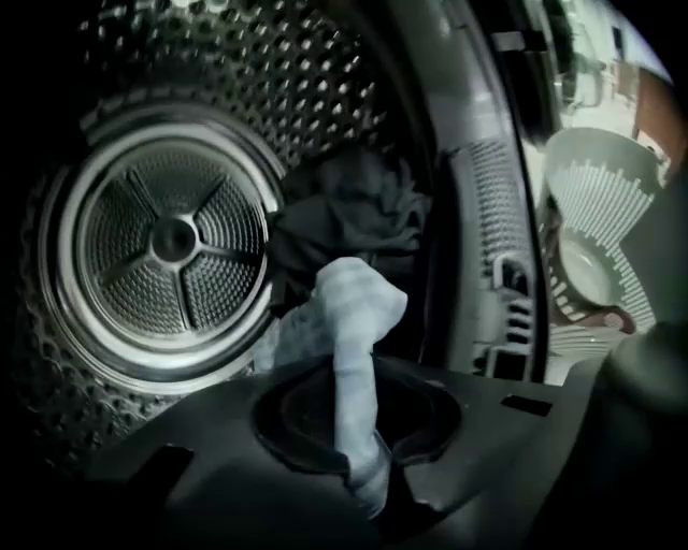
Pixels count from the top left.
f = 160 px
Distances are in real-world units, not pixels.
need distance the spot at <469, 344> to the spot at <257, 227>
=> ~17.1 inches.
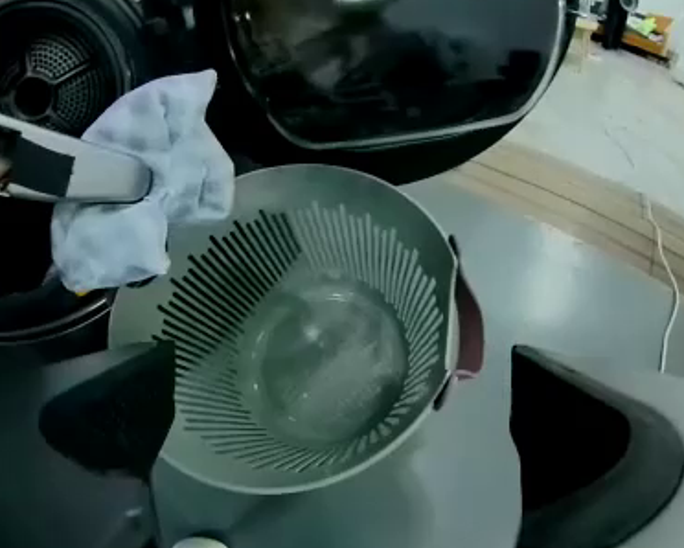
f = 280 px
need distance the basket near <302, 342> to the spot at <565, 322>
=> ~19.7 inches.
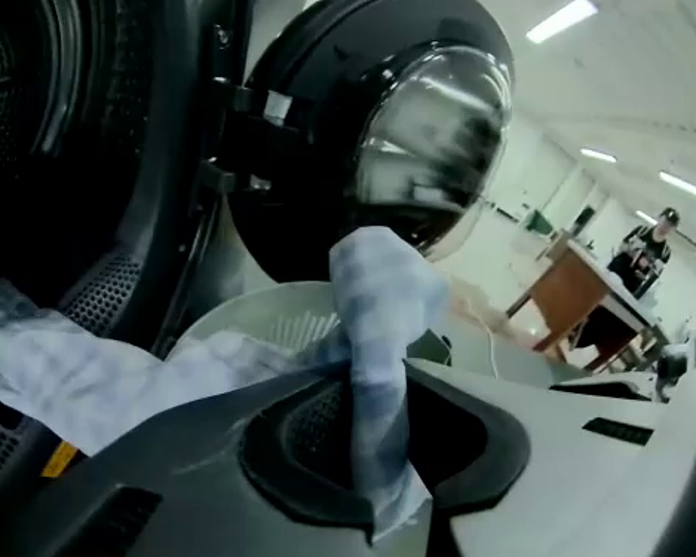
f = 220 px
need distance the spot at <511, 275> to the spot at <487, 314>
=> ~56.9 inches.
